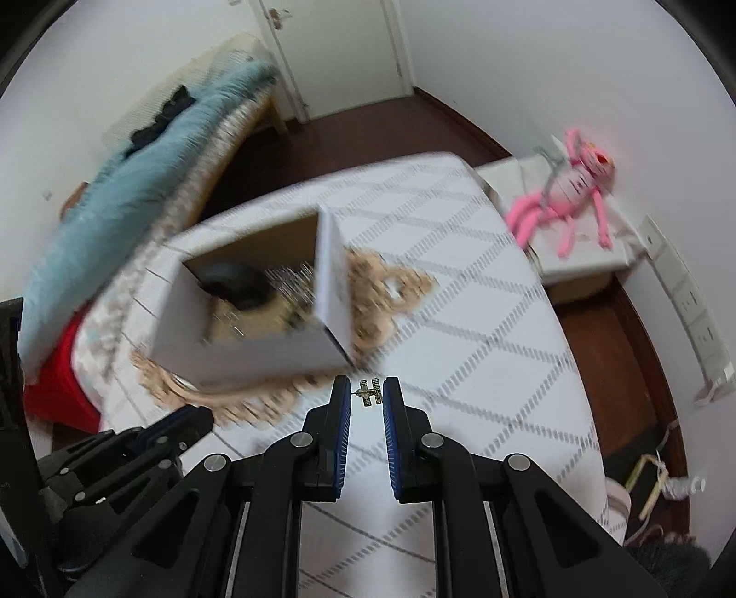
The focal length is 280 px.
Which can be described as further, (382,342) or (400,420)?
(382,342)

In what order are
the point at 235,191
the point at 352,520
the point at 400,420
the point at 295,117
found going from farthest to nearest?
the point at 295,117 → the point at 235,191 → the point at 352,520 → the point at 400,420

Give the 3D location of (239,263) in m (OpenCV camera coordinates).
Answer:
(-0.131, -0.051, 0.273)

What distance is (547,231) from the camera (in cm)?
55.8

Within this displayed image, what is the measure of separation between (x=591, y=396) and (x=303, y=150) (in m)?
1.817

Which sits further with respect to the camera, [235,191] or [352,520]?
[235,191]

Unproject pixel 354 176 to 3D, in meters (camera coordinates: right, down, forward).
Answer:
(-0.015, -0.196, 0.376)

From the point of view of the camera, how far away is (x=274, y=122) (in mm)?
1695

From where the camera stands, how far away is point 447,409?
0.191 m

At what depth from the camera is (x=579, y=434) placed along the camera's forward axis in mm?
151

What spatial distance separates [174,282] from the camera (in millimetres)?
247

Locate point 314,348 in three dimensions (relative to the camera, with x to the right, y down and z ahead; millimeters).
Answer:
(-36, 25, 195)

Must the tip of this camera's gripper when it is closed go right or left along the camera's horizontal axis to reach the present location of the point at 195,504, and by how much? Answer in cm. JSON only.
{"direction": "left", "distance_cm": 4.4}

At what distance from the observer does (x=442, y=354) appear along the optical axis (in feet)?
0.703

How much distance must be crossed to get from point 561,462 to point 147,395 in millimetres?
420

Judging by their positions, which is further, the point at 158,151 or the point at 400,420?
the point at 158,151

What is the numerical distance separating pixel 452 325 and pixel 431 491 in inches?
6.87

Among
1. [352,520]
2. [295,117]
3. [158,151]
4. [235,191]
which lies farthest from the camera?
[295,117]

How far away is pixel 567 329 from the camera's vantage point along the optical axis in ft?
2.007

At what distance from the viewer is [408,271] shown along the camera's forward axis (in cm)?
26.4

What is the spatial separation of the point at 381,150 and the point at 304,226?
1301mm

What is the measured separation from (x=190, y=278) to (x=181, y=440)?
0.211 m

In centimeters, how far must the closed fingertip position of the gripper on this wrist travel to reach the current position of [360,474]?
9.4

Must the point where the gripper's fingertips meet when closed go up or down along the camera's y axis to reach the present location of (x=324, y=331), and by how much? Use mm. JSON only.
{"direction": "up", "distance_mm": 25}

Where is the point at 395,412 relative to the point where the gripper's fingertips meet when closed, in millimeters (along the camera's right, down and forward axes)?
(9, -3, -38)

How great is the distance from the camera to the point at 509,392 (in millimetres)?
185

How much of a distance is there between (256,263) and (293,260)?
40mm
